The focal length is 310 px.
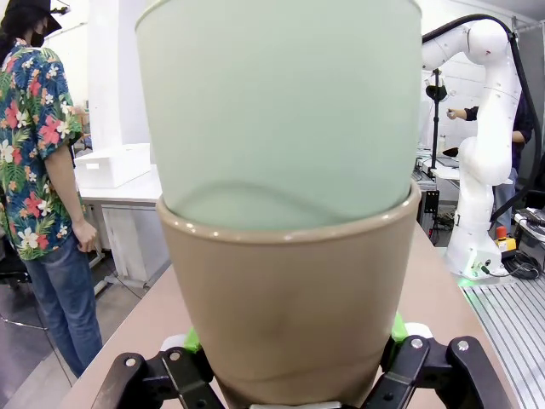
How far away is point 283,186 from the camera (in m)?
0.066

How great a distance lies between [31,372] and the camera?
1184 mm

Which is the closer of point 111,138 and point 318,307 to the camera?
point 318,307

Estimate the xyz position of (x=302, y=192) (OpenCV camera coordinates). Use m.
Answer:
(0.006, -0.004, 0.066)

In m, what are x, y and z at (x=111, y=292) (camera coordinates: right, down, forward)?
(-1.210, 0.605, 2.025)

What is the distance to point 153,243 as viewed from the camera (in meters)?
2.260

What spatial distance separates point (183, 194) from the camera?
73 mm

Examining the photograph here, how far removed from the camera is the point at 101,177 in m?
1.252

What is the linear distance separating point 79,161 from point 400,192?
152.4 centimetres

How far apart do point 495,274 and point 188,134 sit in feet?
3.246

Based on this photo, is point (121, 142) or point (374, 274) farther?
point (121, 142)

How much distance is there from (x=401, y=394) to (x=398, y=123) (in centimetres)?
7.3

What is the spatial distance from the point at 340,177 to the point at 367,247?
0.018 metres

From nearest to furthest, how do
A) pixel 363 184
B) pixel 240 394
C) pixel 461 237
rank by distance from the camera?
pixel 363 184 < pixel 240 394 < pixel 461 237

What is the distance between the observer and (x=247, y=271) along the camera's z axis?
2.79 inches

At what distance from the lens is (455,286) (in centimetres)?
53.3

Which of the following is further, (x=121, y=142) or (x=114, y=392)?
(x=121, y=142)

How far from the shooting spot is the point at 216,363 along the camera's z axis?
92mm

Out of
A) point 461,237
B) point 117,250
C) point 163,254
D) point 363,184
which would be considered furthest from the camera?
point 163,254

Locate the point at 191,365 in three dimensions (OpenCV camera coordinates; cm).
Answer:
(-2.7, 5.1, 9.1)

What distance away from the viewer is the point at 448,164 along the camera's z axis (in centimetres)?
215.3

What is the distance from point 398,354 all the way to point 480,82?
4.326 m
